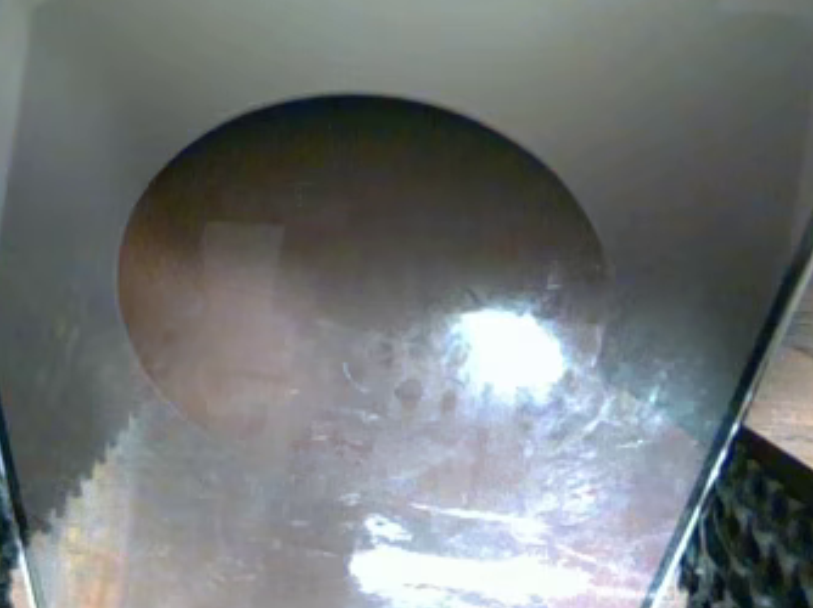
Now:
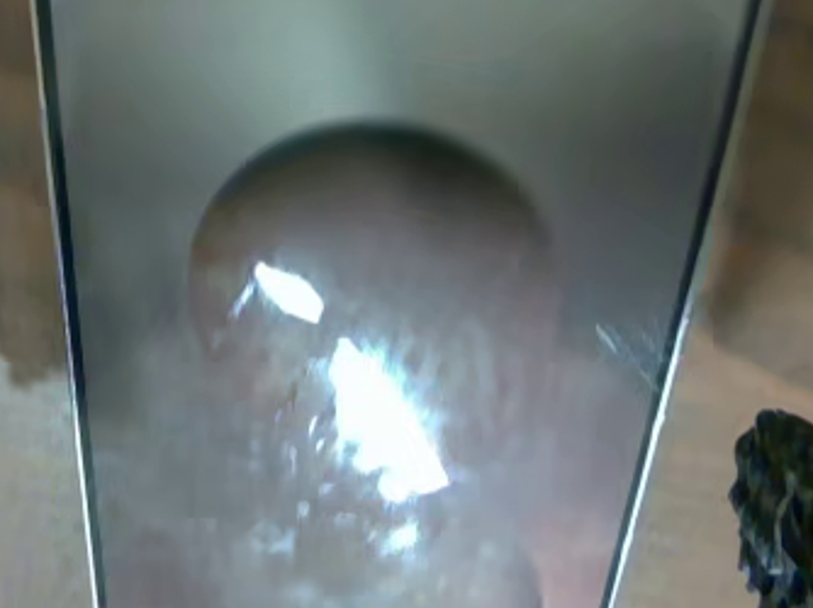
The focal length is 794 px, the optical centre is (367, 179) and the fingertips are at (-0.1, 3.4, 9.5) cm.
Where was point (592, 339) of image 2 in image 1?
[646, 374]
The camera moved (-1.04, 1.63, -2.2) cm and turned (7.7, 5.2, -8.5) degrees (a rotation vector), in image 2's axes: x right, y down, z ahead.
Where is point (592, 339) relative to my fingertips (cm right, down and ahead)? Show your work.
Match in image 1: (646, 374)
Lens distortion: small
Without the rotation = (646, 374) rotated by (-7.7, -5.2, 8.5) degrees = (538, 520)
Disparity in y = 520 − 339 = 181 px
Pixels from centre = 520 − 179 = 341 px
Depth = (focal length × move down − pixels from centre × move ahead) ÷ disparity = (794 × 1.63 − 341 × (-2.2)) ÷ 181 = (1294.22 − (-750.2)) ÷ 181 = 2044.42 ÷ 181 = 11.3 cm
Right of the camera = (x − centre x) × depth ÷ focal length = (592 − 367) × 11.3 ÷ 794 = 3.2 cm
Down from the camera = (y − centre y) × depth ÷ focal length = (339 − 179) × 11.3 ÷ 794 = 2.3 cm
Offset = (right, down, depth) − fingertips = (3.2, 2.3, 11.3) − (-0.1, 3.4, 9.5) = (3.3, -1.1, 1.8) cm
Between the fingers? no
